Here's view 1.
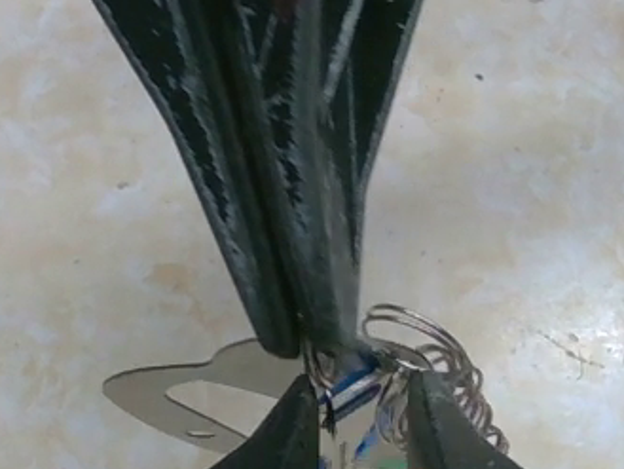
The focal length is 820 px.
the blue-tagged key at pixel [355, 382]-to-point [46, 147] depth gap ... 12 in
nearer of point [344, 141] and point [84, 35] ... Point [344, 141]
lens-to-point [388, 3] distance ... 6 in
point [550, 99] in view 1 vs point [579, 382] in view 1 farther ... Point [550, 99] in view 1
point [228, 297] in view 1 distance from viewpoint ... 15 in
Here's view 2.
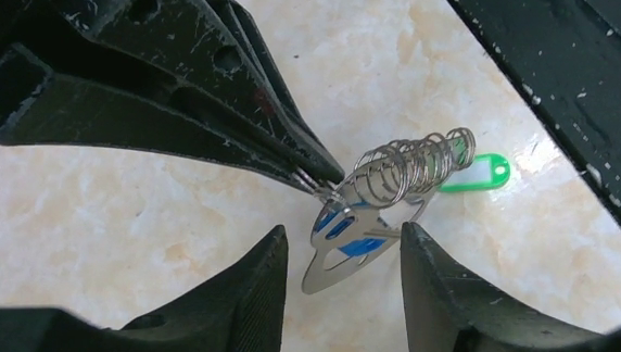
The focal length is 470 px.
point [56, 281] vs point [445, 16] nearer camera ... Point [445, 16]
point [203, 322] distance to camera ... 3 in
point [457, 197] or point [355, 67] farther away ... Point [355, 67]
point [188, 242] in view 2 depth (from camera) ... 15 in
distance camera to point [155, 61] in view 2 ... 5 in
